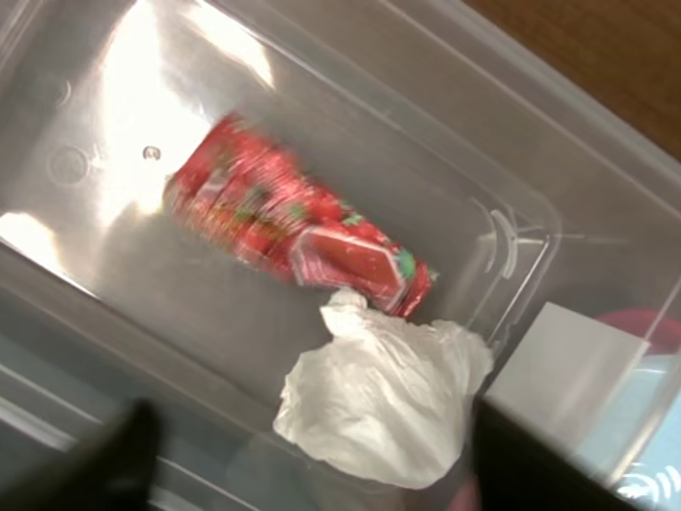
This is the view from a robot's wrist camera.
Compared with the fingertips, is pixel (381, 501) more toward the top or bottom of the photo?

Bottom

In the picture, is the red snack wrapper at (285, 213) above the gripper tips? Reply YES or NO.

YES

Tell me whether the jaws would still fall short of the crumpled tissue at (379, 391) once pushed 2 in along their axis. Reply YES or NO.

YES

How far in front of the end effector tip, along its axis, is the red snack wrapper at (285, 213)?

Approximately 14.4 cm

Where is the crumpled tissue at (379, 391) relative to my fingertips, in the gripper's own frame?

Right 2.8 cm, down 7.0 cm, forward 8.5 cm

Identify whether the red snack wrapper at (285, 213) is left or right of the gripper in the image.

Left

